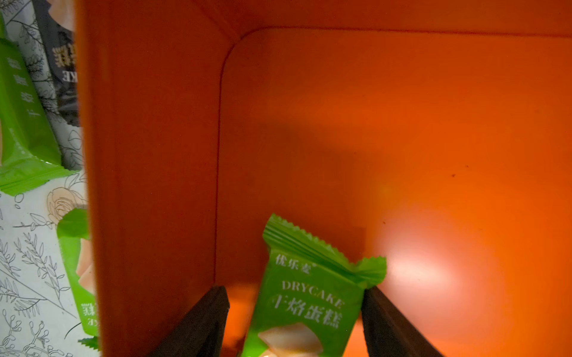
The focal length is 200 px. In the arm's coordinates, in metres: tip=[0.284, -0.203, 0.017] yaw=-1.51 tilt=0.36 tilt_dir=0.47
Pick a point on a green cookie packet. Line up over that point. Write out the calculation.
Green cookie packet: at (310, 296)
Going straight down, the gripper lands at: (290, 293)
Error right in the image ~ 0.011 m
Error up in the image ~ 0.008 m
Image right, in the arm's axes = (cos(yaw), sin(yaw)) = (cos(-1.51), sin(-1.51)) = (0.061, -0.998)
Image up, in the arm's axes = (-sin(yaw), cos(yaw)) = (0.998, 0.061)
Move = error right * image right + error up * image up = 0.011 * (0.061, -0.998) + 0.008 * (0.998, 0.061) = (0.009, -0.010) m
Goal = tip + move = (0.284, -0.203) + (0.009, -0.010) = (0.293, -0.213) m
Distance to move = sqrt(0.009**2 + (-0.010)**2) = 0.013 m
Lined up to begin with (within 0.02 m)? 0.013 < 0.02, so yes
